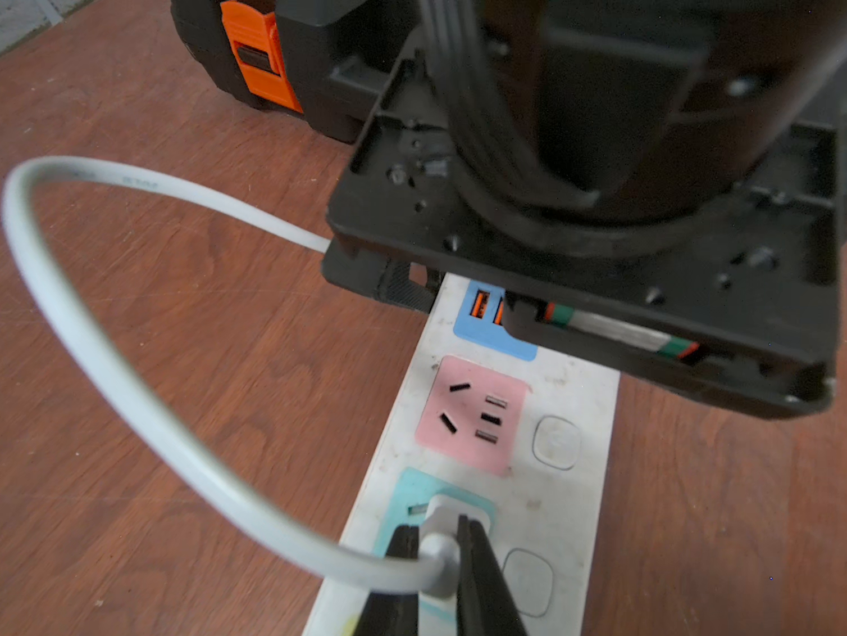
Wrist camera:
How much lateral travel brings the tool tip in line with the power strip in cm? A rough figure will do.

3 right

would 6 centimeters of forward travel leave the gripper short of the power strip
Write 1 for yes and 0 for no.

0

